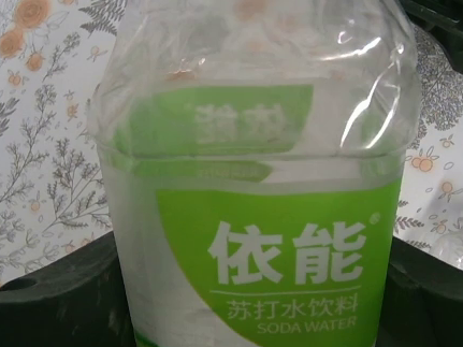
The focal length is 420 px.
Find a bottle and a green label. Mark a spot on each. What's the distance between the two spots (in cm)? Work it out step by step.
Bottle: pixel (256, 109), depth ≈ 6.5 cm
Green label: pixel (287, 265), depth ≈ 6.8 cm
Difference across the image ≈ 2.6 cm
Depth difference = 6.8 − 6.5 = 0.3 cm
Distance = √(difference across the image² + depth difference²) = √(2.6² + 0.3²) = 2.6 cm
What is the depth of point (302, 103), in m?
0.064
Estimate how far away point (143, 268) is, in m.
0.074
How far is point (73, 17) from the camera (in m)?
0.427
